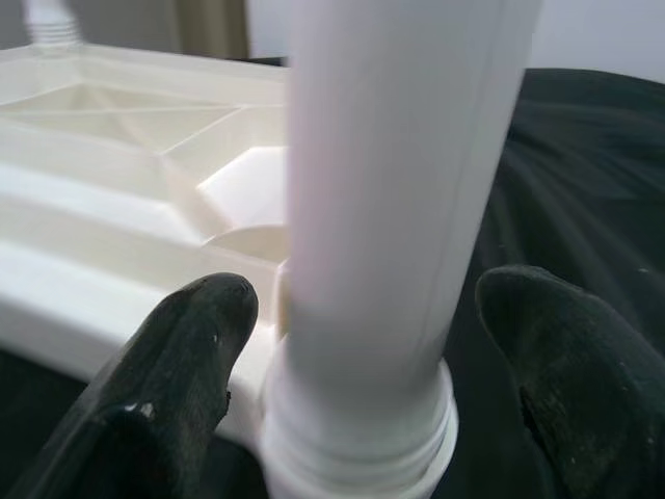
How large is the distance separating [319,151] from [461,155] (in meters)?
0.02

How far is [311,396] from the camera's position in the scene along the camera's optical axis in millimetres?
92

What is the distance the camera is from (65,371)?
0.522ft

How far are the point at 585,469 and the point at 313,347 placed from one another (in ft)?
0.16

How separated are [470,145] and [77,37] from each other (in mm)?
511

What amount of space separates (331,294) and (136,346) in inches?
1.30

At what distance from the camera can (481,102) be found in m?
0.06

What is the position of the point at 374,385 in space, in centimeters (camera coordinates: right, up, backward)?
(0.8, -2.9, -8.6)

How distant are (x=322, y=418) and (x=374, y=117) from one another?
0.06m

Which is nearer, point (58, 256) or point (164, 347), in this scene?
point (164, 347)

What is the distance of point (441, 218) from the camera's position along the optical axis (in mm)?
72

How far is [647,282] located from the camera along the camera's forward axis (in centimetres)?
19.3

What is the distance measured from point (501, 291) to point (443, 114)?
4.4 centimetres

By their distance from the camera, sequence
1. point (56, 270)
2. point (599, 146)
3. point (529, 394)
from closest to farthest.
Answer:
point (529, 394) → point (56, 270) → point (599, 146)

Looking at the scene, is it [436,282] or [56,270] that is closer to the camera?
[436,282]

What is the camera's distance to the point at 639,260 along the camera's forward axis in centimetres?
20.7

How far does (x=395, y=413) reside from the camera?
0.294ft

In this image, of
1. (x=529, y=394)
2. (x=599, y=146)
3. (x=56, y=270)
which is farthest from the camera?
(x=599, y=146)

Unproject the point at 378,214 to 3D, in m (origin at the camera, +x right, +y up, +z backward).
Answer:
(0.007, 0.004, -0.067)

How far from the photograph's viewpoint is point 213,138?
296 mm

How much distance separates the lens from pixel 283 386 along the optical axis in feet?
0.32

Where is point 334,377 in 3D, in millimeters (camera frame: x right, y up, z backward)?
(0, -28, -87)

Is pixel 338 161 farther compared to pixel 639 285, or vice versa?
pixel 639 285
